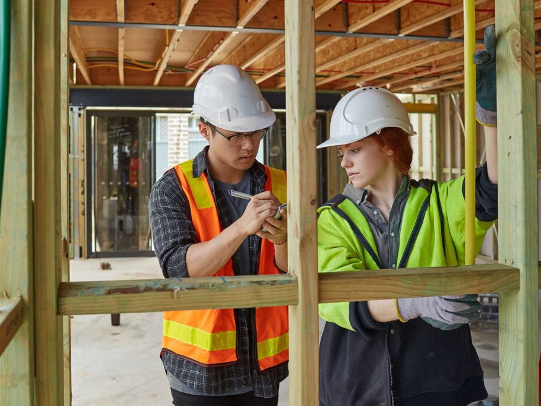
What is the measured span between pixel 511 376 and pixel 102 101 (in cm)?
742

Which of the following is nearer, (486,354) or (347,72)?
(486,354)

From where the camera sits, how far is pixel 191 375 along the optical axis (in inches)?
64.4

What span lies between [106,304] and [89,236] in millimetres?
7384

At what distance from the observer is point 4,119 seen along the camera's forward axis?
831mm

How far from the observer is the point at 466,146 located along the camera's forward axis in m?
1.16

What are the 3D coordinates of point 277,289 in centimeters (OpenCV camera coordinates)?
(1, 15, 100)

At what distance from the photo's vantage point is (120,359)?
4234mm

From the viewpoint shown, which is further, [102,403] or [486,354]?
[486,354]

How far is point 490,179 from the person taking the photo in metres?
1.36

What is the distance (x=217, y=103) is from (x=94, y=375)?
9.22 ft

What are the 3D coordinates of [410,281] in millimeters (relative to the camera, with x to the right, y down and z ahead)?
(260, 145, 1060)

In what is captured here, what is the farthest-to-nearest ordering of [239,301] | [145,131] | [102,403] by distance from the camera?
[145,131], [102,403], [239,301]

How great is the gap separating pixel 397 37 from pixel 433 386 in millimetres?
3535

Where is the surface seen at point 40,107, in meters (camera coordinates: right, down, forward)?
(-0.38, -0.16, 0.93)

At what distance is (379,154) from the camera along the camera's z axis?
167 cm

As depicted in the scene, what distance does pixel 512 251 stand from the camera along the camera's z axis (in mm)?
1152

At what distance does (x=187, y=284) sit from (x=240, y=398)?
85cm

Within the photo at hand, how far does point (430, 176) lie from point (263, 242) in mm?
7757

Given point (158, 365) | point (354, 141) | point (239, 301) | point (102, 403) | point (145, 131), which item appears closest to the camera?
point (239, 301)

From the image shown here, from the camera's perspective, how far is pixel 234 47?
5799 millimetres

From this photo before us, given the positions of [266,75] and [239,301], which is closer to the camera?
[239,301]

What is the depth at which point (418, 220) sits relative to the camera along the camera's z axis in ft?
5.09
